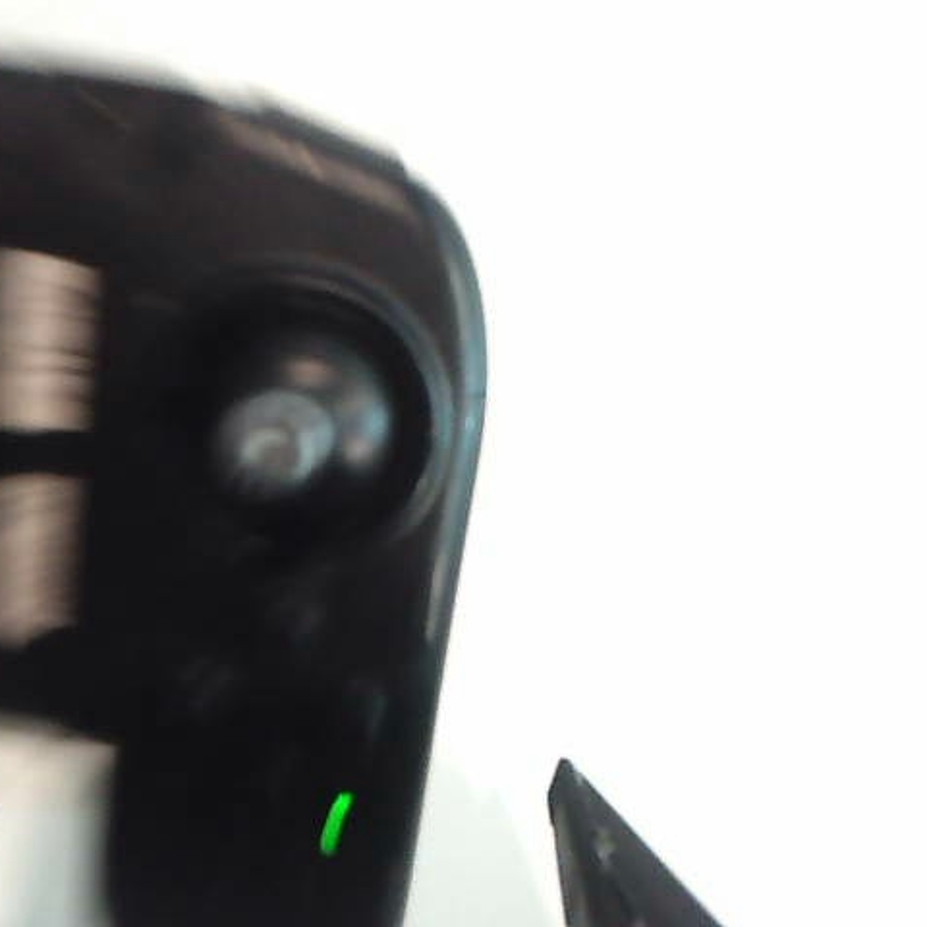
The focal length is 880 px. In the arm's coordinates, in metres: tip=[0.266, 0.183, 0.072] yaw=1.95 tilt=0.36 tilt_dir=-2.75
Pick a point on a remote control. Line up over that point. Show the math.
Remote control: pixel (112, 485)
Where the gripper would land: (277, 771)
Error right in the image ~ -0.019 m
Error up in the image ~ 0.033 m
Image right, in the arm's axes = (cos(yaw), sin(yaw)) = (cos(1.95), sin(1.95)) = (-0.370, 0.929)
Image up, in the arm's axes = (-sin(yaw), cos(yaw)) = (-0.929, -0.370)
Move = error right * image right + error up * image up = -0.019 * (-0.370, 0.929) + 0.033 * (-0.929, -0.370) = (-0.024, -0.030) m
Goal = tip + move = (0.266, 0.183) + (-0.024, -0.030) = (0.242, 0.153) m
Length of the move = sqrt((-0.024)**2 + (-0.030)**2) = 0.038 m
Lined up already (within 0.02 m)? 0.038 >= 0.02, so no
